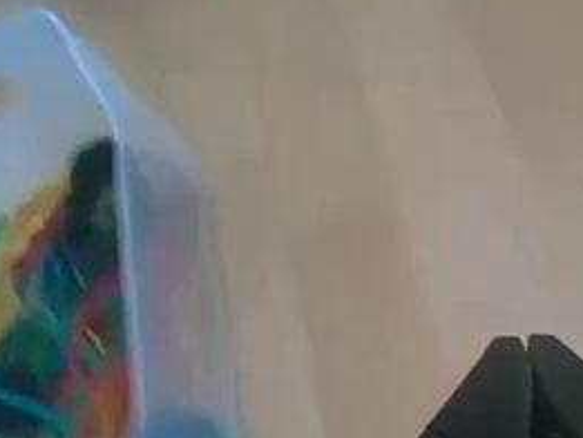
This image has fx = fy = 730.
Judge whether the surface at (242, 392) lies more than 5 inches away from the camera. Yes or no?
yes

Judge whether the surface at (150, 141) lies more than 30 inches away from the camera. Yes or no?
no

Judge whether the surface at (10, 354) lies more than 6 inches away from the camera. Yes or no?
yes

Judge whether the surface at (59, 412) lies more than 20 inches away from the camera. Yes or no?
no

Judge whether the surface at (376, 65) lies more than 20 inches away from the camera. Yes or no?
no

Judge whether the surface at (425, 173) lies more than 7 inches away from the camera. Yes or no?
yes

